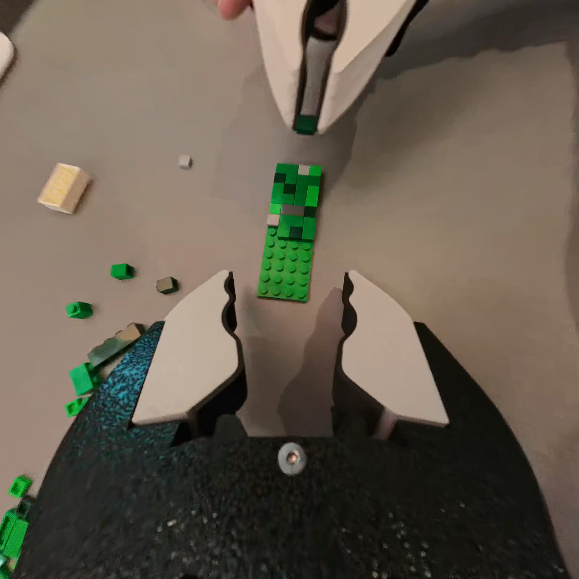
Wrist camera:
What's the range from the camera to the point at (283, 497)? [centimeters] 4.4 cm
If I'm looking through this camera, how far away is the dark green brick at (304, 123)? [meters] 0.109 m
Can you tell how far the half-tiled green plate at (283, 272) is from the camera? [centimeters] 15.7 cm
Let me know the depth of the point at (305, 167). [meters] 0.171 m
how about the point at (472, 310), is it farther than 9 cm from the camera Yes
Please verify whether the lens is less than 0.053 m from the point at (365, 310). No
